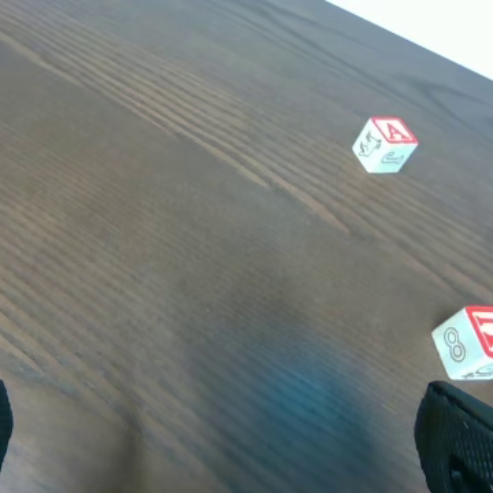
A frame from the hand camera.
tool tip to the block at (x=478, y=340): 19.6 centimetres.
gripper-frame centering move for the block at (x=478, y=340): 14.1 centimetres to the right and 7.3 centimetres down.
